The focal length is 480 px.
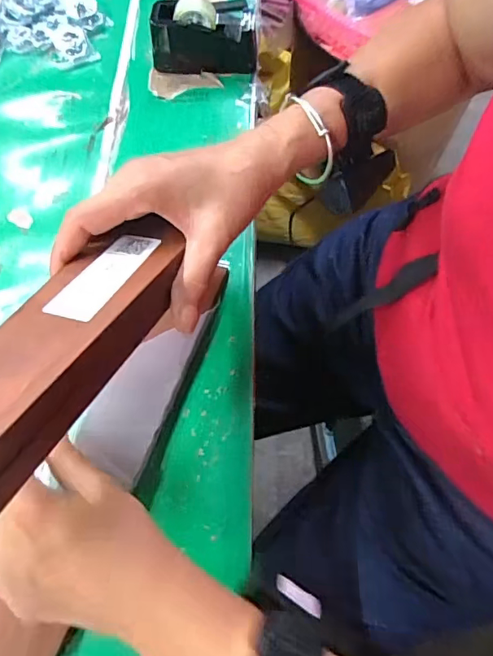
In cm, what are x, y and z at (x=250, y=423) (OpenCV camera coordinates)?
(0.2, 7.0, 40.1)

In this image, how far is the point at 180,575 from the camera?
29.3cm

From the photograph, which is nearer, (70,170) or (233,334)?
(233,334)

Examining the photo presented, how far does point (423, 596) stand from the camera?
467 mm

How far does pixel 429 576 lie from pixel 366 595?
0.056 meters

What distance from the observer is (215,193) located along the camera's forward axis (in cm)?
28.3

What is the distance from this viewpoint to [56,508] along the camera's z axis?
297 mm

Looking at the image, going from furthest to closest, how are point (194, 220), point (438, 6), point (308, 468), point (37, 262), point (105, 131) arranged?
point (308, 468), point (105, 131), point (37, 262), point (438, 6), point (194, 220)

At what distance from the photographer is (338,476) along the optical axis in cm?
56.9

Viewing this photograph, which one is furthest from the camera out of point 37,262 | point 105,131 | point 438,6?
point 105,131

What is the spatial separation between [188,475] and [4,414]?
20.9 cm

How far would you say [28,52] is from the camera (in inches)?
19.94

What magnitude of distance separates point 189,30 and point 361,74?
0.239 m

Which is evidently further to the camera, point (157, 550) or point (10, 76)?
point (10, 76)

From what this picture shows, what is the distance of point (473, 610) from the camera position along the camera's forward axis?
47.0 cm

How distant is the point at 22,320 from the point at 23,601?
16.0 cm

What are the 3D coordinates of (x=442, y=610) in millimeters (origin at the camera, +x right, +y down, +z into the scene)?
(166, 232, 471)

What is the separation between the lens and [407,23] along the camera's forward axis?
13.01 inches

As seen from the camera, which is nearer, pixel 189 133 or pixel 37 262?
pixel 37 262

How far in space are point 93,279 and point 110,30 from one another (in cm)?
41.8

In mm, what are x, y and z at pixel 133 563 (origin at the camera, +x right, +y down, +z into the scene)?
(-62, 123, 290)

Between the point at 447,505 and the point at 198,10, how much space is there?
1.704 ft

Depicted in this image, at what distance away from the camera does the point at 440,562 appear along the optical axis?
1.502 ft
